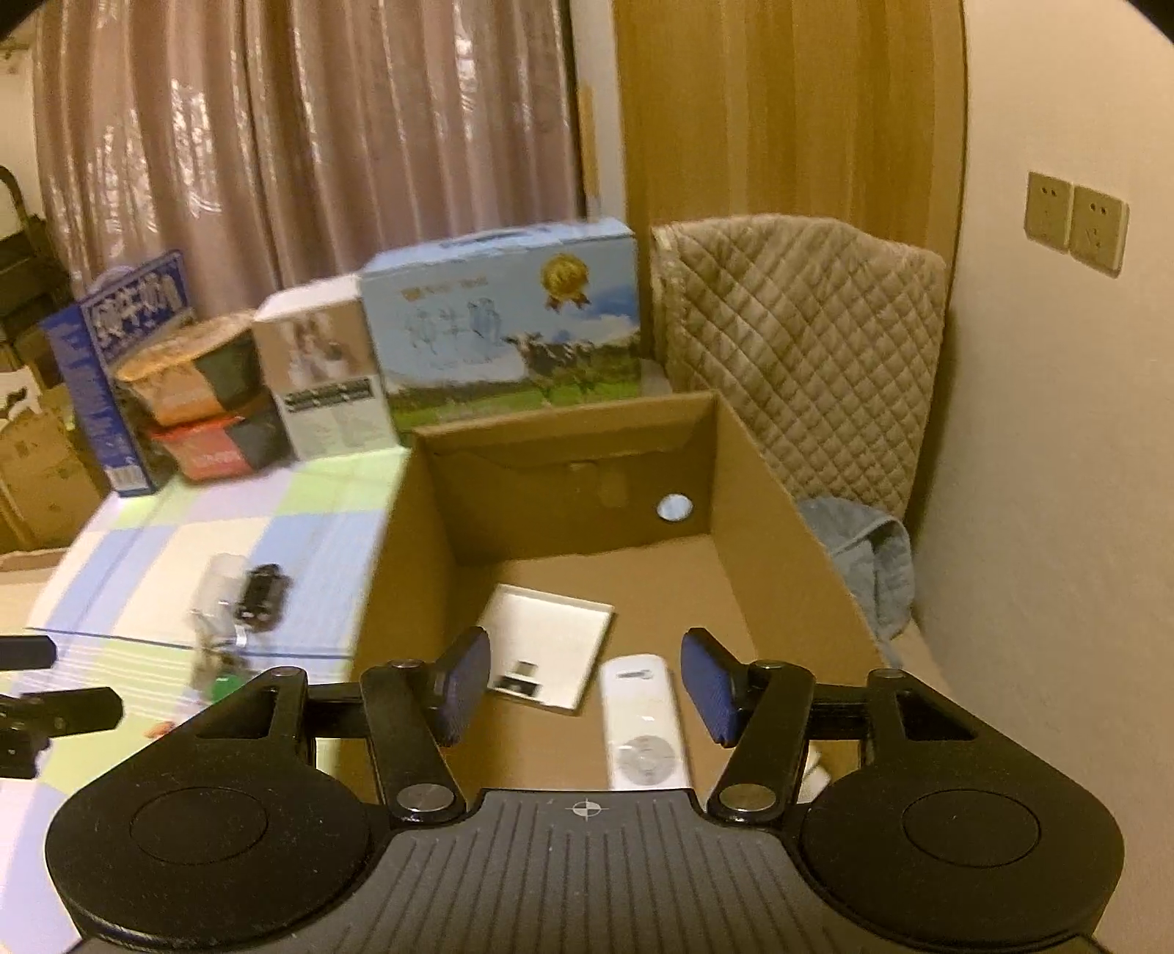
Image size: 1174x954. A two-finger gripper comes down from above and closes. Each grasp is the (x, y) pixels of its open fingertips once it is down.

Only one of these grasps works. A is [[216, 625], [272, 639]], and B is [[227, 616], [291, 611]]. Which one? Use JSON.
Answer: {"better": "B", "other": "slips"}

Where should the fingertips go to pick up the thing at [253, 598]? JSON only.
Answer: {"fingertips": [[233, 598], [291, 605]]}

